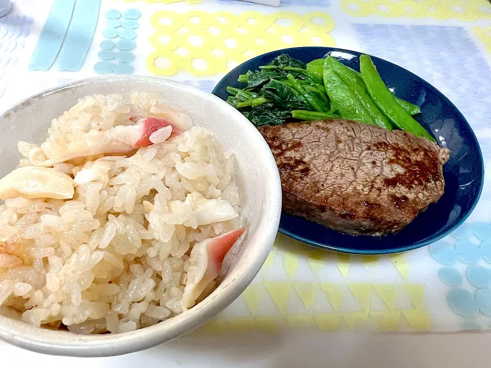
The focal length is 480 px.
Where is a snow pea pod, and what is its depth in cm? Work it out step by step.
Position in the image: (388, 99)
Opposite edges: (359, 56), (434, 141)
Apparent span = √((434 − 359)² + (141 − 56)²) = 113 px
True span ≈ 8.1 cm
Depth = focal length × true span ÷ apparent span = 480 × 8.1 ÷ 113 = 34.4 cm
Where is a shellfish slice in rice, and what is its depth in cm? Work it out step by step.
Position in the image: (106, 140)
Opposite edges: (29, 159), (178, 127)
Apparent span = √((178 − 29)² + (159 − 127)²) = 152 px
True span ≈ 6.6 cm
Depth = focal length × true span ÷ apparent span = 480 × 6.6 ÷ 152 = 20.8 cm
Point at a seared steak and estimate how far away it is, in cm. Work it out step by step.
Position in the image: (355, 174)
Opposite edges: (275, 159), (443, 188)
Apparent span = √((443 − 275)² + (188 − 159)²) = 170 px
True span ≈ 10.3 cm
Depth = focal length × true span ÷ apparent span = 480 × 10.3 ÷ 170 = 29.1 cm
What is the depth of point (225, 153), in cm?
22.3
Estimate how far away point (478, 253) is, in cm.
28.5
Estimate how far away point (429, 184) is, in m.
0.289
